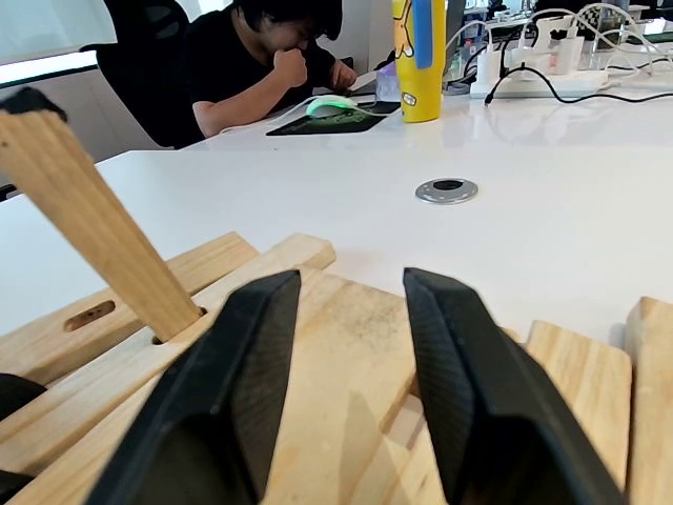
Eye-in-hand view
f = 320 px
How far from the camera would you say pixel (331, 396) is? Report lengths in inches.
4.9 inches
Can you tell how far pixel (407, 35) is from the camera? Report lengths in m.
0.498 metres
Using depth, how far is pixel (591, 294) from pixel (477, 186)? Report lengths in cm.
16.2 centimetres
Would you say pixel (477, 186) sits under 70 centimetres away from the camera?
Yes
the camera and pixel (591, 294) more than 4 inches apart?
Yes
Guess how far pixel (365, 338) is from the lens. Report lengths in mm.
145 millimetres
